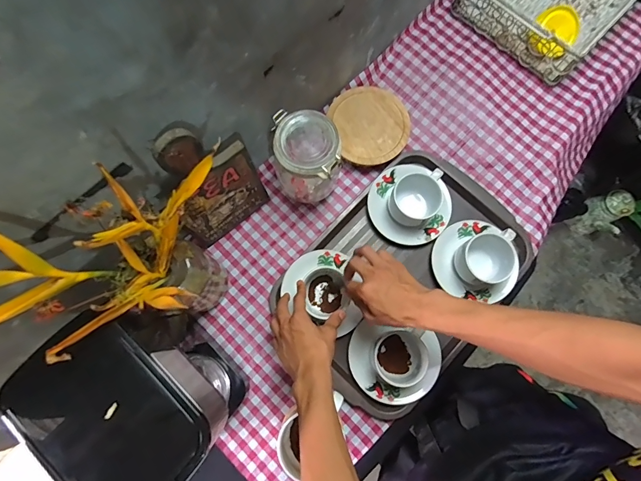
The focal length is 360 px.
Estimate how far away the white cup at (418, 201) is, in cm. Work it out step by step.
Edges: (415, 172), (415, 226)
Actual size ≈ 9.6 cm
Apparent size = 226 − 172 = 54 px
Depth = focal length × actual size ÷ apparent size = 360 × 9.6 ÷ 54 = 64.0 cm
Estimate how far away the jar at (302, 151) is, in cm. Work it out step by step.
Edges: (306, 109), (306, 203)
Actual size ≈ 15.4 cm
Apparent size = 203 − 109 = 94 px
Depth = focal length × actual size ÷ apparent size = 360 × 15.4 ÷ 94 = 59.0 cm
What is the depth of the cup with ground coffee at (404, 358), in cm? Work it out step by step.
Edges: (401, 330), (401, 388)
Actual size ≈ 9.3 cm
Apparent size = 388 − 330 = 58 px
Depth = focal length × actual size ÷ apparent size = 360 × 9.3 ÷ 58 = 57.7 cm
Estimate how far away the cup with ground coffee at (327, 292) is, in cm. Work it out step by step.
Edges: (323, 268), (323, 321)
Actual size ≈ 8.7 cm
Apparent size = 321 − 268 = 53 px
Depth = focal length × actual size ÷ apparent size = 360 × 8.7 ÷ 53 = 59.1 cm
